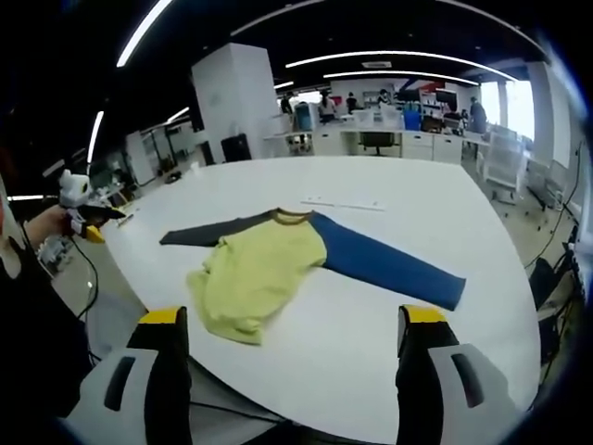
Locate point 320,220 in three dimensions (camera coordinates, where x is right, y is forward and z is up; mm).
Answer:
(79, 559, 8)

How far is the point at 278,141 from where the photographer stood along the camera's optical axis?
3.247m

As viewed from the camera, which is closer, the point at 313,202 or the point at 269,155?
the point at 313,202

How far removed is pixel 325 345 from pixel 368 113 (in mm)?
2462

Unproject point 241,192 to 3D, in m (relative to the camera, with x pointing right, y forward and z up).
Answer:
(-0.239, 0.888, 0.143)

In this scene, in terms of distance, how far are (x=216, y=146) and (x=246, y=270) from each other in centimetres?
337.8

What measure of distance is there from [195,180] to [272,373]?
4.626ft

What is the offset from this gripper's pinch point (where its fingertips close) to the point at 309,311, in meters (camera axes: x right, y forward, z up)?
(0.020, 0.200, -0.103)

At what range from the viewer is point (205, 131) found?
3.102 m

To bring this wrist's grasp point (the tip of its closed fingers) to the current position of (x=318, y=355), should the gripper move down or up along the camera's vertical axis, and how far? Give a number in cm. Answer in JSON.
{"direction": "down", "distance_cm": 14.9}

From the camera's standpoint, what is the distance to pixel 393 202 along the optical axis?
58.1cm

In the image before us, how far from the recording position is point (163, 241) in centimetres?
63.6

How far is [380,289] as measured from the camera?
0.332m

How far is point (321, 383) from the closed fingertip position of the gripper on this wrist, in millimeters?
196

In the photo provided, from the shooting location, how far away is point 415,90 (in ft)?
12.887

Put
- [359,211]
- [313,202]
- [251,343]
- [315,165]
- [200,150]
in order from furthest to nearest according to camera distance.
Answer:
[200,150] > [315,165] > [313,202] > [359,211] > [251,343]

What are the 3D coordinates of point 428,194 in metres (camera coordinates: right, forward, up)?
(0.492, 0.583, 0.105)

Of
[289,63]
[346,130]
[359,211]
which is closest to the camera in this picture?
[359,211]

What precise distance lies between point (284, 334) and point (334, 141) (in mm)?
2415

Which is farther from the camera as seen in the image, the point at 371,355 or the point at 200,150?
the point at 200,150

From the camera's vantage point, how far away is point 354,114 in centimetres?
207.0

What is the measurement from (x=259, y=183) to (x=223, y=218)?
32.2 centimetres

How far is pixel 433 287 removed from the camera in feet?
0.958

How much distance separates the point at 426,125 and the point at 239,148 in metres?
2.634

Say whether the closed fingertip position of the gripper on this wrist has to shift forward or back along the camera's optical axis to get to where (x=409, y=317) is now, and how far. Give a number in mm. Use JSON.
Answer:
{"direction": "back", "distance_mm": 48}

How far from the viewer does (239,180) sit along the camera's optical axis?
1.067 m
